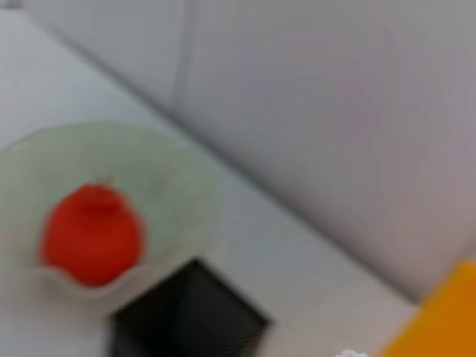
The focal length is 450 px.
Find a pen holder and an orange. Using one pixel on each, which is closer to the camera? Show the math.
Pen holder: at (190, 320), depth ≈ 33.3 cm
Orange: at (91, 234), depth ≈ 38.2 cm
Compare the depths: 33.3 < 38.2
Closer: pen holder
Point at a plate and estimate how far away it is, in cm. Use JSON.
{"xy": [172, 187], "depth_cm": 49.2}
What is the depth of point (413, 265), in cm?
49.3
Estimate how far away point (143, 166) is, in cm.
50.3
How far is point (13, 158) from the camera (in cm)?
41.8
